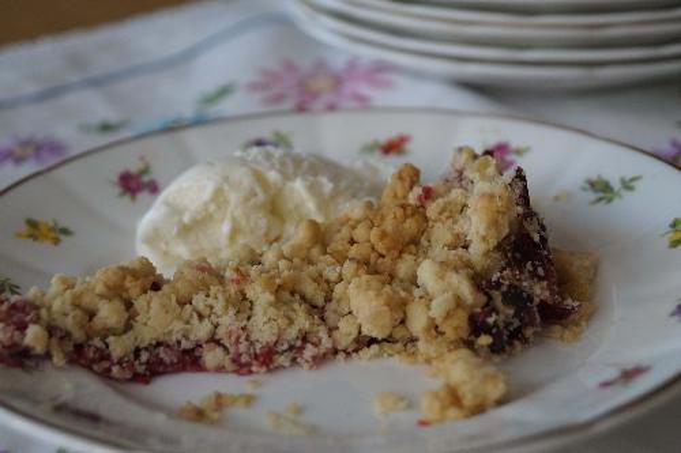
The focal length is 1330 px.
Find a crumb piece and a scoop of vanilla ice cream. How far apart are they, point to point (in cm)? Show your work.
Crumb piece: pixel (462, 388), depth ≈ 29.3 cm
Scoop of vanilla ice cream: pixel (248, 204), depth ≈ 35.8 cm
Offset in the image plane ≈ 6.6 cm
Depth offset = 35.8 - 29.3 = 6.5 cm
Distance = √(offset in the image plane² + depth offset²) = √(6.6² + 6.5²) = 9.3 cm
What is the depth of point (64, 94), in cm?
48.9
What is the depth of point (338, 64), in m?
0.50
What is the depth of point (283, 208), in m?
0.36
